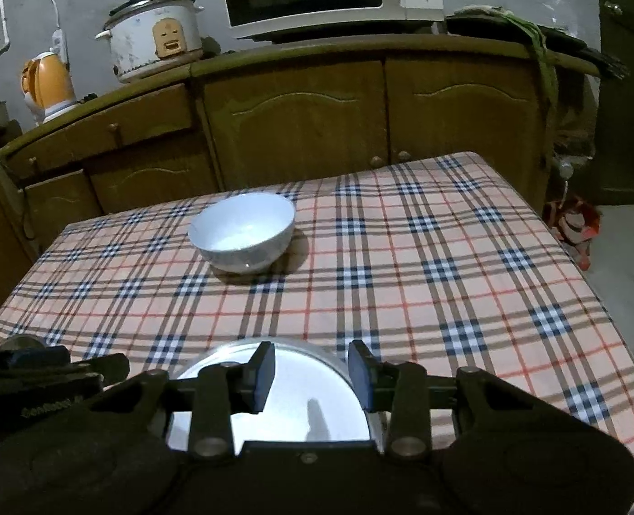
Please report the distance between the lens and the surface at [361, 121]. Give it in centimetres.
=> Maybe 62.5 centimetres.
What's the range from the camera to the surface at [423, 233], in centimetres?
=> Roughly 40.7 centimetres from the viewpoint.
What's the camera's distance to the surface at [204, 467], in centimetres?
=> About 4.9 centimetres.
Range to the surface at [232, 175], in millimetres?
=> Approximately 702 millimetres.
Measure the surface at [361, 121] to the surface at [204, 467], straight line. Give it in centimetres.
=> Just about 66.0 centimetres.
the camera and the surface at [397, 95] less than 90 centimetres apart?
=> Yes.
